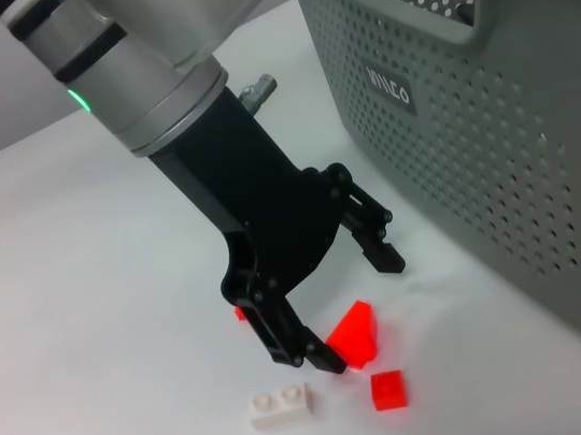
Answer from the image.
**Question:** How far does the point at [310, 99] lie from the point of view of this shot? A rough figure will do.
**Answer:** It's roughly 58 cm from the lens.

**Question:** Determine whether the point at [155, 122] or the small red plastic block at [355, 333] is closer to the camera.
**Answer:** The point at [155, 122], by the look of it.

